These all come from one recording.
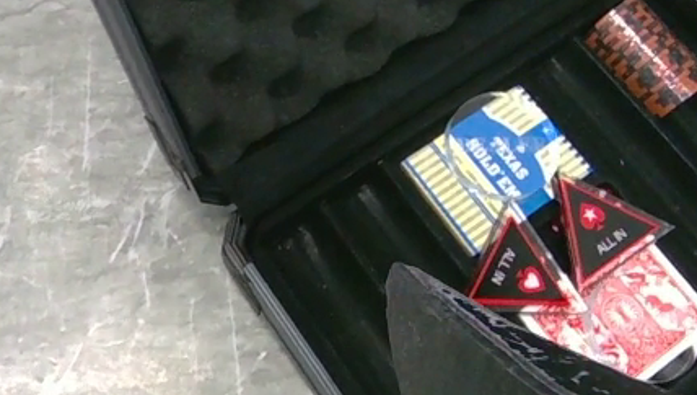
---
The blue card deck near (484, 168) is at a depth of 415 millimetres.
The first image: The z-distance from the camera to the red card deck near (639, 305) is 410 millimetres.
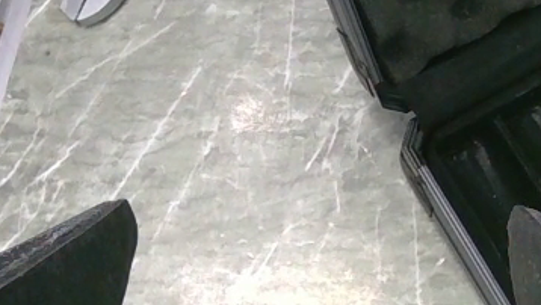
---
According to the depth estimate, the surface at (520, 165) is 368 millimetres from the camera.
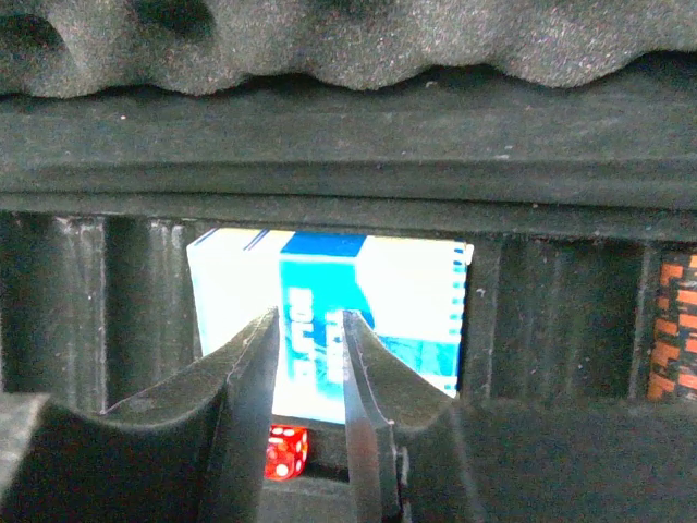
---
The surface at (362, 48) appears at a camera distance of 126 millimetres.
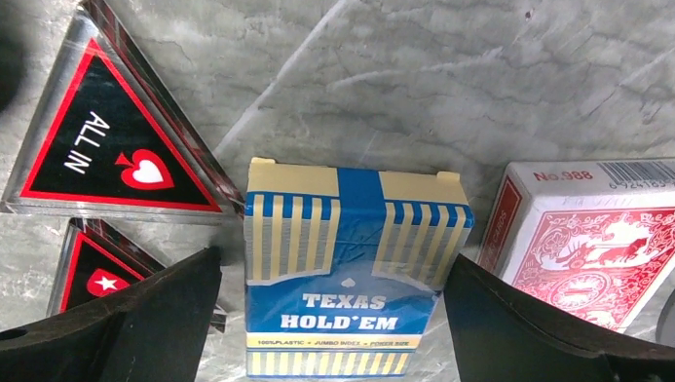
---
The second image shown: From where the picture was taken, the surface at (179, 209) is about 421 millimetres away.
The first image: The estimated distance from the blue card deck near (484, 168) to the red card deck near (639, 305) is 108 millimetres.
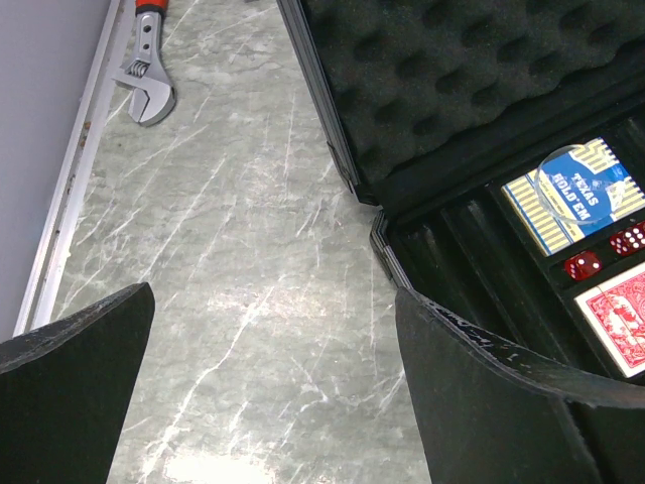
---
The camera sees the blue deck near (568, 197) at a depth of 354 millimetres.
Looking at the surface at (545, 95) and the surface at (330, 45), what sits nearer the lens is the surface at (330, 45).
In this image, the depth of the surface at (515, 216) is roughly 358 millimetres.
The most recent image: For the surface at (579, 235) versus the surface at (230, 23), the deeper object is the surface at (230, 23).
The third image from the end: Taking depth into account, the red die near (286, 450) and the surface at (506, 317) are 95 millimetres apart.
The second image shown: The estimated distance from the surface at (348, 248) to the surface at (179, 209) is 110 millimetres.
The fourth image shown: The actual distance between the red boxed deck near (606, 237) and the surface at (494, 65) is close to 68 millimetres.
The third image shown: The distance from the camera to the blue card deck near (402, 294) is 157 millimetres.
